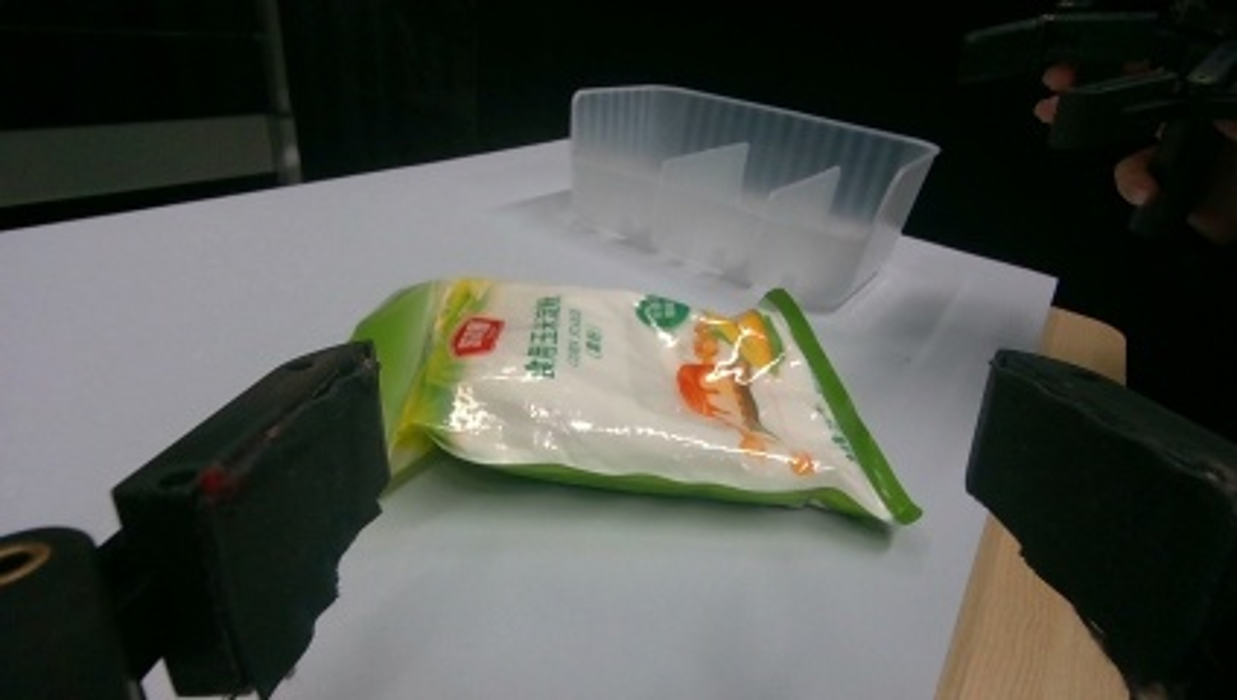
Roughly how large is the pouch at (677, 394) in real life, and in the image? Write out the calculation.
Actual size ≈ 17.7 cm
Edge pixels: (424, 363), (859, 417)
Size in pixels = √((859 − 424)² + (417 − 363)²) = 438 px
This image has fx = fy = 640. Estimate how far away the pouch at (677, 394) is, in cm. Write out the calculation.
Distance from the camera = focal length × actual size ÷ size in pixels = 640 × 17.7 ÷ 438 = 25.9 cm
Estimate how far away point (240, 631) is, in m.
0.06
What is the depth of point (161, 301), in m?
0.32
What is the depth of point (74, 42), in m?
1.38
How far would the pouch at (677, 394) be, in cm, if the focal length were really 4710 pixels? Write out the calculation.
Distance from the camera = focal length × actual size ÷ size in pixels = 4710 × 17.7 ÷ 438 = 190.3 cm
